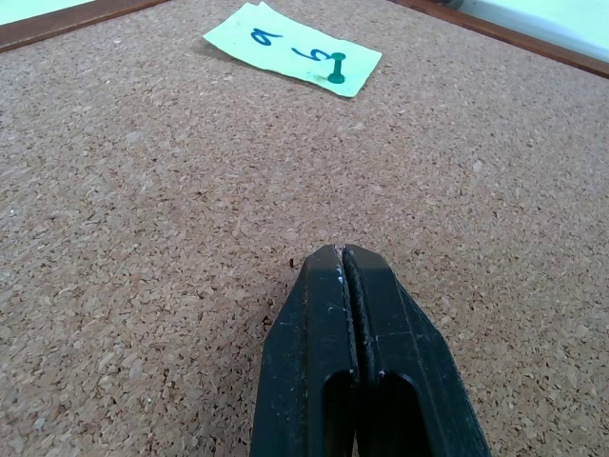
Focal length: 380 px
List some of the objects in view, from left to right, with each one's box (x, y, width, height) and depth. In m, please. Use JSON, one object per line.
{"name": "cork board", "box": [0, 0, 609, 457], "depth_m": 0.120}
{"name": "green paper note", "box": [204, 2, 178, 95], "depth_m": 0.191}
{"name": "green push pin", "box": [327, 52, 19, 32], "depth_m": 0.177}

